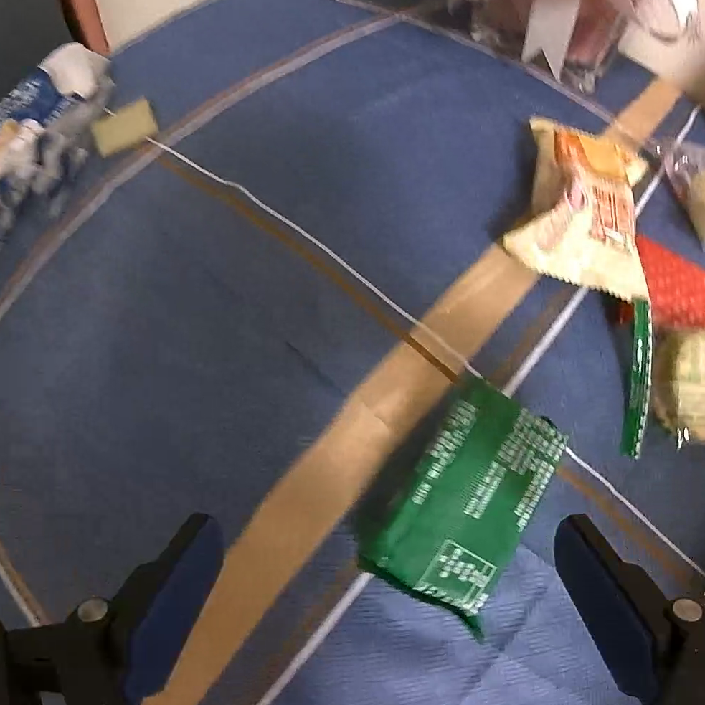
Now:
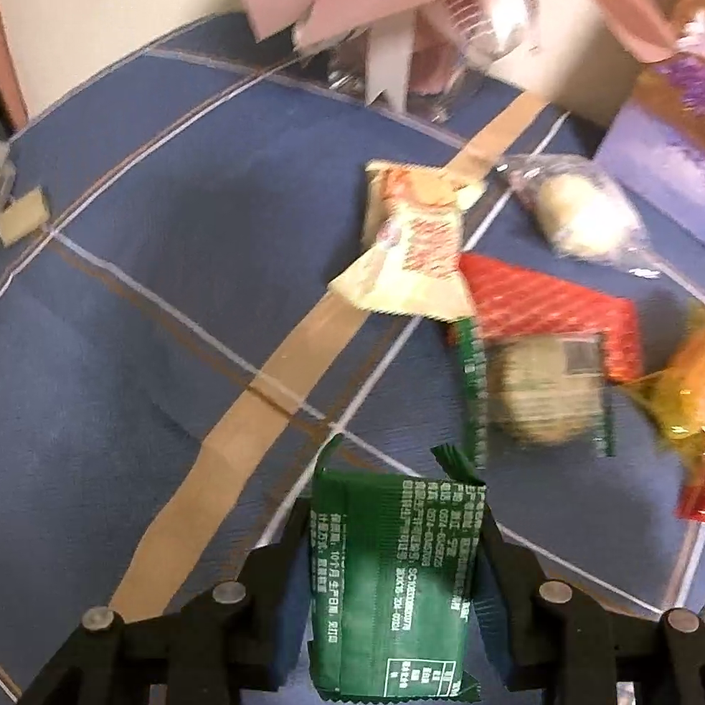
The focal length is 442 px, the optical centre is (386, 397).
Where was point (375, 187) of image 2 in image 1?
[545, 146]
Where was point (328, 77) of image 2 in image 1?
[470, 28]
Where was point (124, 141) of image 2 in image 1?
[246, 63]
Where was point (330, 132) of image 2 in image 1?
[480, 83]
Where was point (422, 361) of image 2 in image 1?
[587, 338]
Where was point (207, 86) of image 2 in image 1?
[336, 19]
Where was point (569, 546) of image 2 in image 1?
[700, 548]
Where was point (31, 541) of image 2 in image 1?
[116, 491]
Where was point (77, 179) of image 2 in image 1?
[191, 96]
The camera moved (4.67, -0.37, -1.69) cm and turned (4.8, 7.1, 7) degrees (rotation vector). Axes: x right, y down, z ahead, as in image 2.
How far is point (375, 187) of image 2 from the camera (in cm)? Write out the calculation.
In image 1: (545, 146)
Lens distortion: too large to triangulate
Depth by eye ≈ 22.0 cm
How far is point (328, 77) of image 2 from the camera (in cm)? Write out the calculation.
In image 1: (470, 28)
Lens distortion: too large to triangulate
Depth by eye ≈ 30.1 cm
